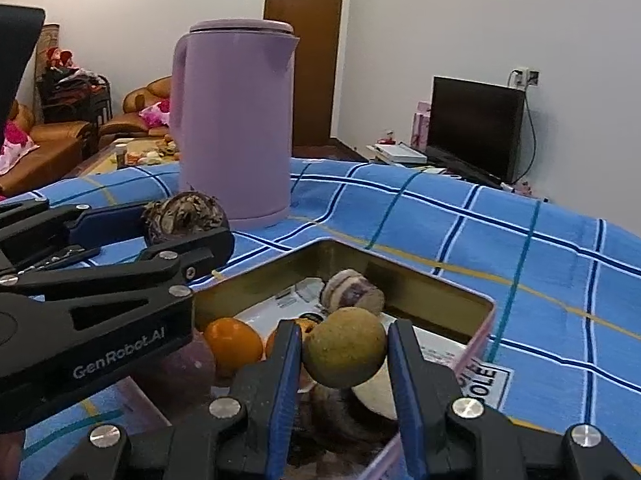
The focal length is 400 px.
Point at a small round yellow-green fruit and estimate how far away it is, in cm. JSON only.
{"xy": [345, 348], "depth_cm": 11.2}
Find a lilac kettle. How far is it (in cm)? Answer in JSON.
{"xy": [233, 67], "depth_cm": 37.4}
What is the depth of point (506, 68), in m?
1.84
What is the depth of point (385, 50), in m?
3.22
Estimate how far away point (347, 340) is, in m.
0.11
